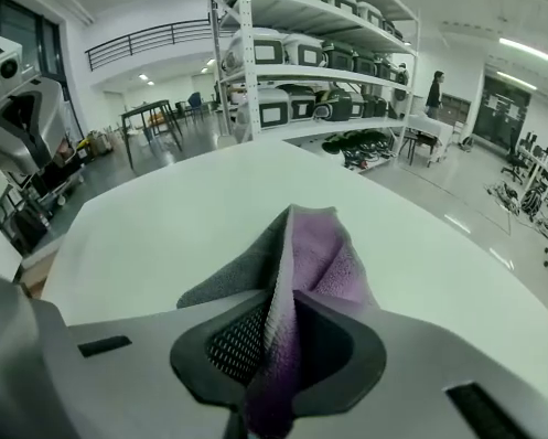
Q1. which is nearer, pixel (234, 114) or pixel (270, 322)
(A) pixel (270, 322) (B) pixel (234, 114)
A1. A

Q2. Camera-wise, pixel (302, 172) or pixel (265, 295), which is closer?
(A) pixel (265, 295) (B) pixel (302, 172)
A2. A

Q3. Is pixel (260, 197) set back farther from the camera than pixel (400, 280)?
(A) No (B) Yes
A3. B

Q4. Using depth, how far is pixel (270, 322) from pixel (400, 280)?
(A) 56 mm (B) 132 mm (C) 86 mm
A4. B

